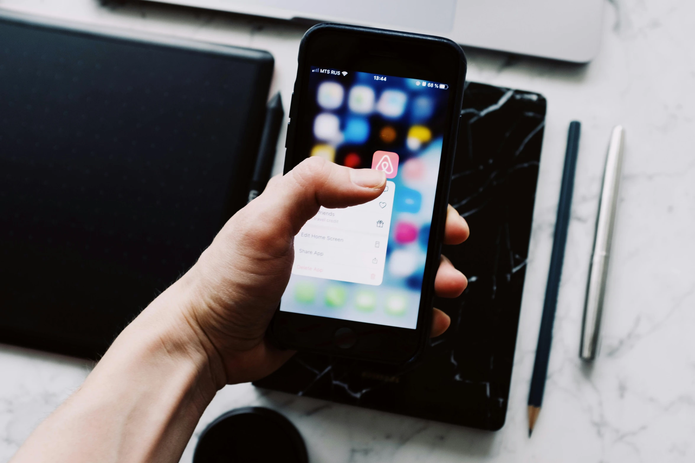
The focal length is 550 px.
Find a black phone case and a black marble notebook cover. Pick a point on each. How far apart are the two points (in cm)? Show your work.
Black phone case: pixel (441, 181), depth: about 24.0 cm
Black marble notebook cover: pixel (488, 269), depth: about 28.2 cm
Gap across the image: about 5.2 cm
Depth gap = 28.2 - 24.0 = 4.2 cm
Total distance = sqrt(gap across the image^2 + depth gap^2) = sqrt(5.2^2 + 4.2^2) = 6.7 cm
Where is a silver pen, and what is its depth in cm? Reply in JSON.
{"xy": [602, 246], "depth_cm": 28.5}
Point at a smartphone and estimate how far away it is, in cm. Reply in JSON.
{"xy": [383, 232], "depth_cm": 24.3}
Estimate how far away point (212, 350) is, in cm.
24.1
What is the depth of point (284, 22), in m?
0.31
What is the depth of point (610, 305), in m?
0.29
